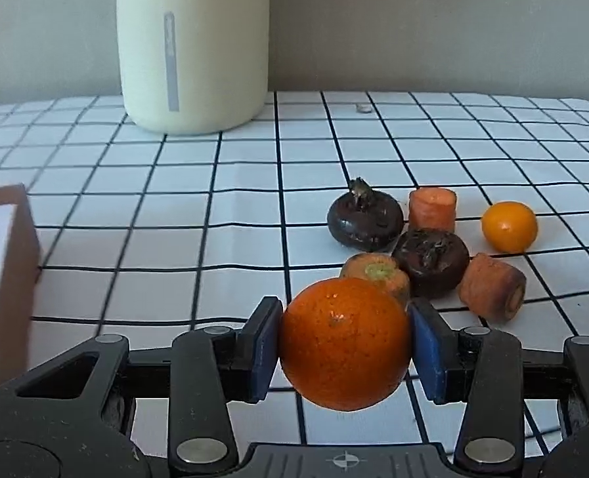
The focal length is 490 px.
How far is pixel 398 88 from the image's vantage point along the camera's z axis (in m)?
0.523

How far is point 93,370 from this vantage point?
0.085 m

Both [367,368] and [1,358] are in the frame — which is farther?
[1,358]

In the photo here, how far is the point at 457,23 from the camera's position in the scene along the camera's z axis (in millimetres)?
479

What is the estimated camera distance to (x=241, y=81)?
39.4cm

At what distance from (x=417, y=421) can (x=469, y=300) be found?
70mm

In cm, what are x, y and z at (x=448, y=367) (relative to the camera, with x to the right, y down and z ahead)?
(3.2, 2.8, 9.9)

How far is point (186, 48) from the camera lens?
1.164ft

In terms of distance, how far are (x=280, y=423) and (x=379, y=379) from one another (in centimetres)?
7.8

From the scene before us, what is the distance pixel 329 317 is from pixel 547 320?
6.33 inches

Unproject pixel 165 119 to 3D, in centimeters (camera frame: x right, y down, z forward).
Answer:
(-10.9, -9.7, 39.1)

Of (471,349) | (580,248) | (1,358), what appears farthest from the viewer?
(580,248)

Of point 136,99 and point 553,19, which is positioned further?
point 553,19

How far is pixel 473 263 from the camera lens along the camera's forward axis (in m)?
0.232

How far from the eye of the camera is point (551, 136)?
424 mm

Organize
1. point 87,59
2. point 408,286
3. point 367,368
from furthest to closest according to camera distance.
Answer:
point 87,59 → point 408,286 → point 367,368

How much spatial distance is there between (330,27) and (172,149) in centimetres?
22.2

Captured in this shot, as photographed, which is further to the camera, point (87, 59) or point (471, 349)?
point (87, 59)

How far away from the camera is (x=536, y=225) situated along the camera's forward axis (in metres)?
0.267

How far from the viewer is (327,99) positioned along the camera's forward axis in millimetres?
478

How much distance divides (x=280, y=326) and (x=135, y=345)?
11.5cm

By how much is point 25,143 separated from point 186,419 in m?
0.410

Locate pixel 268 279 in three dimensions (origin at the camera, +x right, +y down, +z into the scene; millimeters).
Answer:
(-14, 22, 264)
